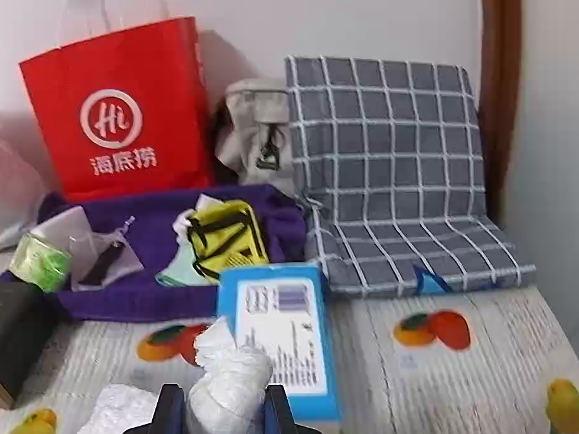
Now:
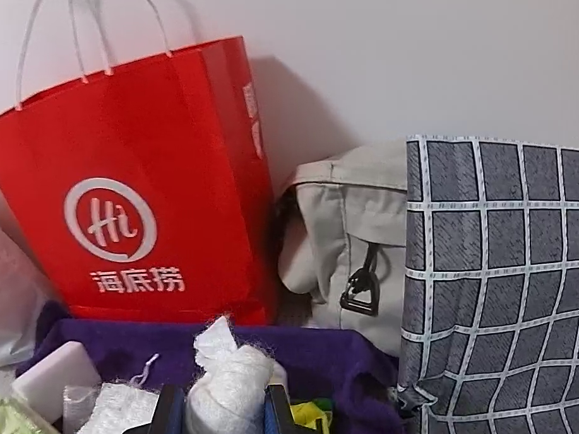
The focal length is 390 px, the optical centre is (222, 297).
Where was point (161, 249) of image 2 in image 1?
[143, 136]
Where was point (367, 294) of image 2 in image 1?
[272, 157]
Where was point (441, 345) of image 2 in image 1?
[317, 166]
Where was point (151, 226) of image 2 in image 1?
[139, 120]
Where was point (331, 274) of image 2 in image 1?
[248, 151]
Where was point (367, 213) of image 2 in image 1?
[267, 107]
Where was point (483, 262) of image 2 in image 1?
[333, 115]
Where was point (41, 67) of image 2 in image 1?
[56, 33]
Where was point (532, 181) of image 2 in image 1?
[362, 76]
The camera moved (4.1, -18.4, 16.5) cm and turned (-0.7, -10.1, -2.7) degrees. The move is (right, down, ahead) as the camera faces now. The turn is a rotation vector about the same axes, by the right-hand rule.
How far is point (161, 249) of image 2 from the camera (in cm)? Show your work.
Match in image 1: (143, 136)
Lens distortion: too large to triangulate
Depth: about 32.2 cm
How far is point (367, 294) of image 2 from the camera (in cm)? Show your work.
Match in image 1: (272, 157)
Lens distortion: too large to triangulate
Depth: about 30.5 cm
